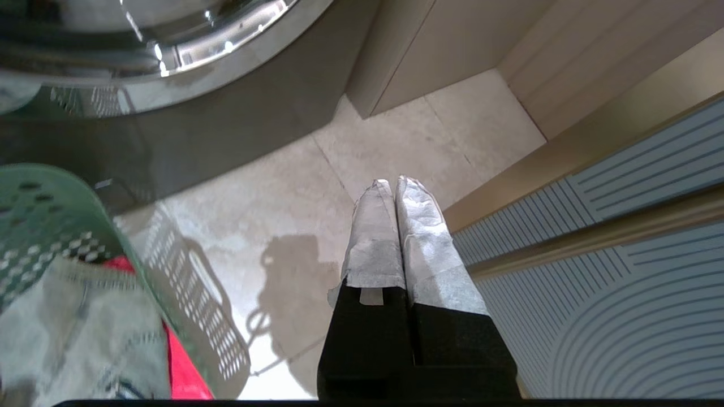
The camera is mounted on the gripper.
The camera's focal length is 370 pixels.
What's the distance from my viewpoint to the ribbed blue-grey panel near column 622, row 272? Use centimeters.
43.0
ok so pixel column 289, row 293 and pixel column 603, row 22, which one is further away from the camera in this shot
pixel column 603, row 22
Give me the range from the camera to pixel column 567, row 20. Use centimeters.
95.2
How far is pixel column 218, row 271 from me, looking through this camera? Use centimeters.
71.9
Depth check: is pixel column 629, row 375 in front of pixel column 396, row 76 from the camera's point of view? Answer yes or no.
Yes
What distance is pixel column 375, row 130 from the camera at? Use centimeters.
96.1
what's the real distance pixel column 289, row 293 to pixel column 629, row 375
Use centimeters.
57.1
